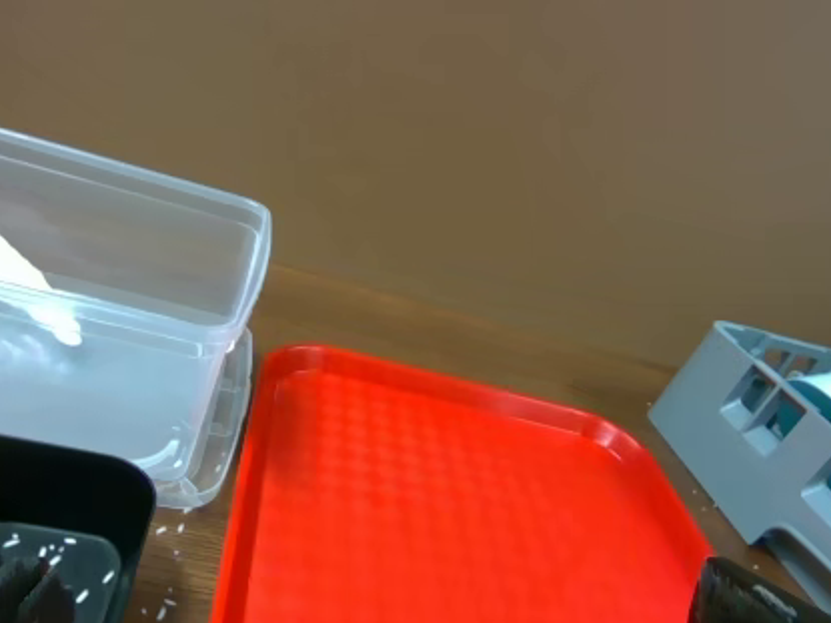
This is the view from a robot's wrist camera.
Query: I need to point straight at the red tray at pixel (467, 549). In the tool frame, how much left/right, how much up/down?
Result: Right: 4.8 cm, then down: 18.2 cm.
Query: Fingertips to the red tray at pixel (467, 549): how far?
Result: ~28.2 cm.
